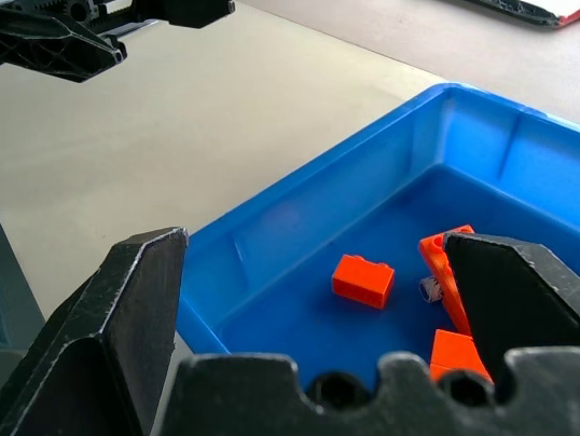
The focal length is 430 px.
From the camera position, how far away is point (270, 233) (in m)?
0.23

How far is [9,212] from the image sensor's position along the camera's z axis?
36.0cm

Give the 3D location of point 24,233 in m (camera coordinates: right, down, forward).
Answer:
(-0.213, 0.013, 0.337)

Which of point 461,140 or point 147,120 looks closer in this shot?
point 461,140

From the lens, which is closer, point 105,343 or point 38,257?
point 105,343

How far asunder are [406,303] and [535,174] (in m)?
0.11

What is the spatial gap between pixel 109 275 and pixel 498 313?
70 mm

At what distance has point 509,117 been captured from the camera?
0.25 meters

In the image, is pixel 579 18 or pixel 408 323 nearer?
pixel 408 323

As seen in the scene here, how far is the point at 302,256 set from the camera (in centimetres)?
25.6

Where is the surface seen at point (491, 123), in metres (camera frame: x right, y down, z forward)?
(0.123, -0.058, 0.262)

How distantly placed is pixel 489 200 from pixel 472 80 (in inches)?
7.07

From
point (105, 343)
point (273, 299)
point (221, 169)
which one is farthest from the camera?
point (221, 169)

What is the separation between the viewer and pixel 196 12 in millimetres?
228

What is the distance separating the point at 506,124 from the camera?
0.837 ft

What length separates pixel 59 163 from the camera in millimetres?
403

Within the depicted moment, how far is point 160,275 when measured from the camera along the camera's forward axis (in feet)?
0.27

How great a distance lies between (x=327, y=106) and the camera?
0.41m

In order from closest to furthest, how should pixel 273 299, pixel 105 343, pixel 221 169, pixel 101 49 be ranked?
pixel 105 343 < pixel 101 49 < pixel 273 299 < pixel 221 169

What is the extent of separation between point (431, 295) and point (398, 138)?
0.335 feet

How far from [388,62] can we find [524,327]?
0.43m

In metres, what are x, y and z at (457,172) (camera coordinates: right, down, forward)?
(0.115, -0.031, 0.295)
